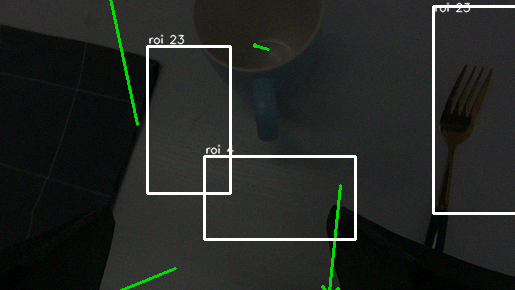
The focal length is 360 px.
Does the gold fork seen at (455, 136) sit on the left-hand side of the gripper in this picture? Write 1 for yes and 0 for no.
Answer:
0
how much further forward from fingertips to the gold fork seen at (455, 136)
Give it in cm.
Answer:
11.3 cm
